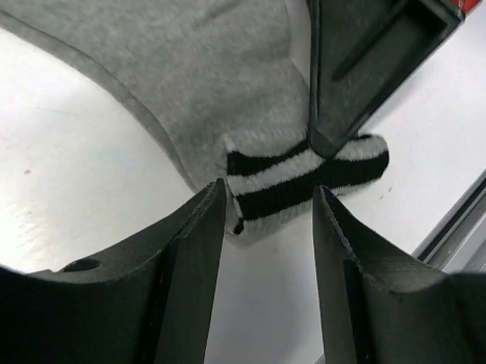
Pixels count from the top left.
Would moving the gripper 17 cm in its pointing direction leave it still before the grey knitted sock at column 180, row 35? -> no
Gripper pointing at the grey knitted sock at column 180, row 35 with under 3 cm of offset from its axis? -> no
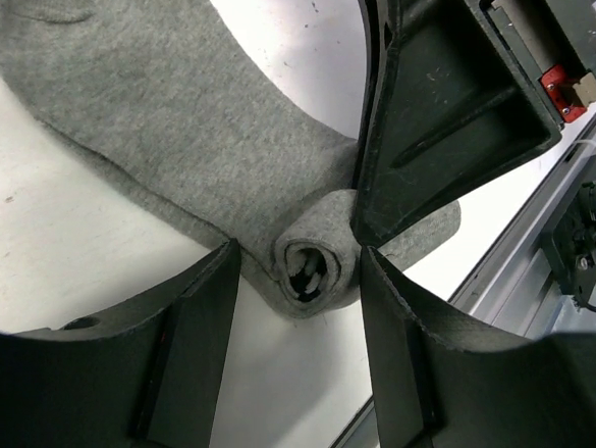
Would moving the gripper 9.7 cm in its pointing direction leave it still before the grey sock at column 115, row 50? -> no
